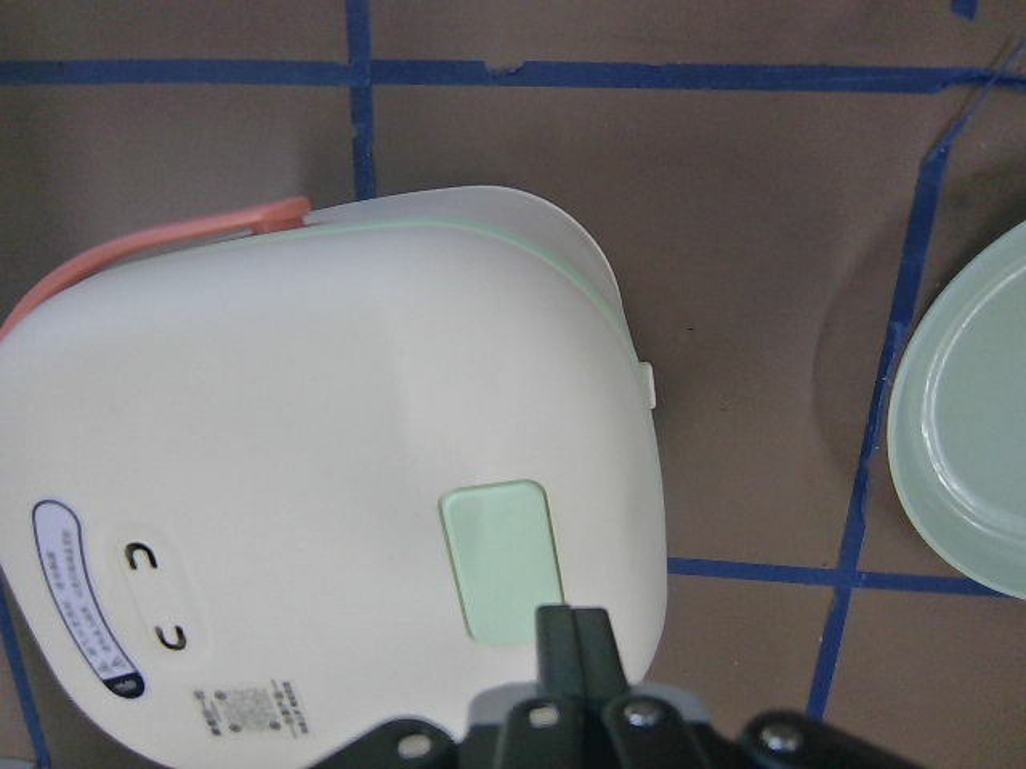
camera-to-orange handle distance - 20 cm
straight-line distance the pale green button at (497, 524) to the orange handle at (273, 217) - 10 cm
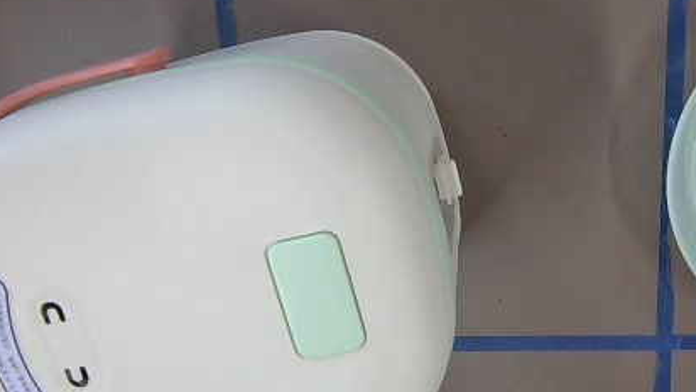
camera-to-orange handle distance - 29 cm
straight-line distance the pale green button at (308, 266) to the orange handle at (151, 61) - 10 cm
